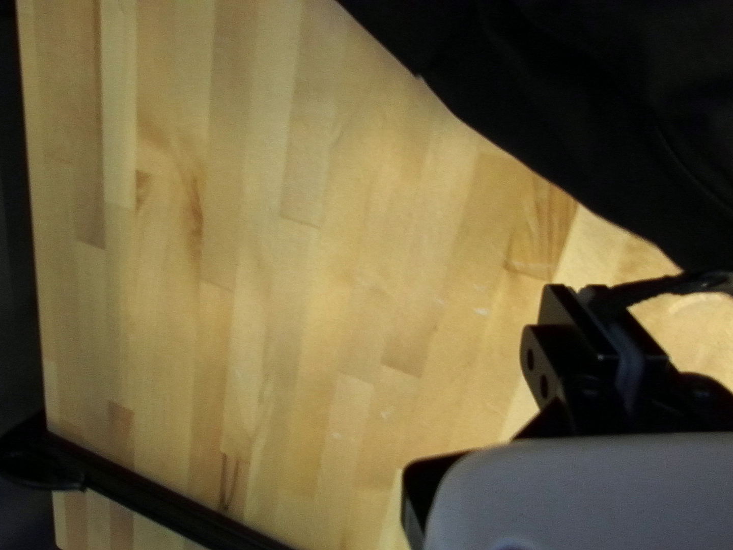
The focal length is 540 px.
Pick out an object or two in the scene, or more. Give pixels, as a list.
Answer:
- thin black strip (658, 287)

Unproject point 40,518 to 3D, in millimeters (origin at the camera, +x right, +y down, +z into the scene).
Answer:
(-439, 328, 704)

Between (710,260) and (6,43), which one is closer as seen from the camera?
(710,260)

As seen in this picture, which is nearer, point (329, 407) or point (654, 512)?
point (654, 512)

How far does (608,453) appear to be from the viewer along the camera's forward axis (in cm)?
7.8

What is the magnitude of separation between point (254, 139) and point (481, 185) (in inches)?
5.61

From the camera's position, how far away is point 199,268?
1.245ft

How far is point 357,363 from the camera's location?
0.356 meters

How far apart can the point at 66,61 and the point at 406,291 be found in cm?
28.1

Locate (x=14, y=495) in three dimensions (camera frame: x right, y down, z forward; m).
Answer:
(-0.442, 0.277, 0.656)

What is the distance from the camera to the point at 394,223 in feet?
1.043

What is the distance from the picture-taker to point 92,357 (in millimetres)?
447

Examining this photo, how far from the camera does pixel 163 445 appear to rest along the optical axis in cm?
44.9

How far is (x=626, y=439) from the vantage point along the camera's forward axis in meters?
0.082

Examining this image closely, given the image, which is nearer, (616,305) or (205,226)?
(616,305)

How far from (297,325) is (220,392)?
9.6 centimetres

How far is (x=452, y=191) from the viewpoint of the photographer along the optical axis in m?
0.301
